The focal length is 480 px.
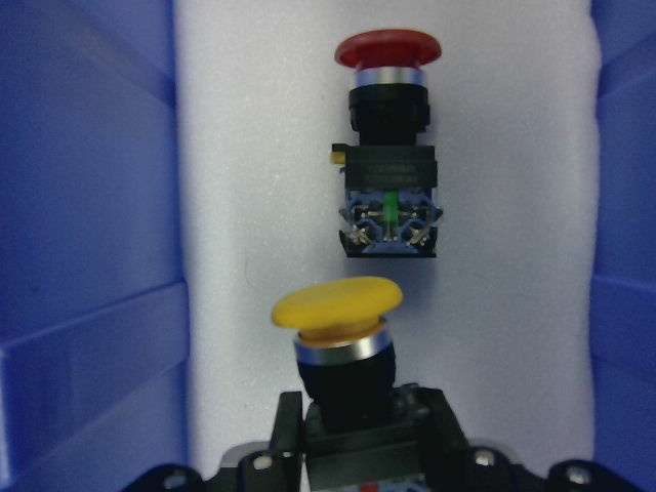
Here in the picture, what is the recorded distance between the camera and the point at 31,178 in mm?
113

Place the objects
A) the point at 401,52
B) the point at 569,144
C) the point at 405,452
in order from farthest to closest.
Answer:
the point at 569,144 > the point at 401,52 > the point at 405,452

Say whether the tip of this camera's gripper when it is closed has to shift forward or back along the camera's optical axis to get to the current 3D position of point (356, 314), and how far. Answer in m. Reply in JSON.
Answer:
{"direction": "back", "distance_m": 0.019}

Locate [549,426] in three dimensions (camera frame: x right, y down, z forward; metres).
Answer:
(0.093, 0.076, 0.201)

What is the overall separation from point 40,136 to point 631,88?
0.190 metres

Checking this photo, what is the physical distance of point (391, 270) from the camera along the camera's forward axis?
201 millimetres

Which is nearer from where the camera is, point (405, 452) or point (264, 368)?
point (405, 452)

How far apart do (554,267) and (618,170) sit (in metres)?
0.044

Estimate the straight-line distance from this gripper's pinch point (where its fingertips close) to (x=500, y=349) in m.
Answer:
0.074

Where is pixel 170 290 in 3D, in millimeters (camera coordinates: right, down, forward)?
(-62, 17, 186)

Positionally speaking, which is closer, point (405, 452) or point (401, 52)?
point (405, 452)

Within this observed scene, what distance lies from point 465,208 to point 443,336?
5.5cm

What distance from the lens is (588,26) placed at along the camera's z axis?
0.190 m

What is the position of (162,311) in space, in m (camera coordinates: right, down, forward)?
(-0.063, 0.024, 0.178)

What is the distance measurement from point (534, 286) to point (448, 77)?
0.094 m

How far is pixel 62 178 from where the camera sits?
0.408 ft

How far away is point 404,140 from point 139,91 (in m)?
0.096

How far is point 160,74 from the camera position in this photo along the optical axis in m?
0.186

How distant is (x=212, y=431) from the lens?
0.207 meters

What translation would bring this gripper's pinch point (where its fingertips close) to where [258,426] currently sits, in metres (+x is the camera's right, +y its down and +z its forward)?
(-0.044, 0.020, 0.046)

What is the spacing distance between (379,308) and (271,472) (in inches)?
2.29

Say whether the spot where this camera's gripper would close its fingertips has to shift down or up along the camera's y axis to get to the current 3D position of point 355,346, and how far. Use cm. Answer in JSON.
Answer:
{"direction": "up", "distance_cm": 2.9}

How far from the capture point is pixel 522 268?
0.199 metres

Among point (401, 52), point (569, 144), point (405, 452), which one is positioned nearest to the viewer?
point (405, 452)

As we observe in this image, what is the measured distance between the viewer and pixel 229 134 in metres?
0.199

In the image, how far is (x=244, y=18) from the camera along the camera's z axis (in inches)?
7.69

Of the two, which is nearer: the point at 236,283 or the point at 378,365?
the point at 378,365
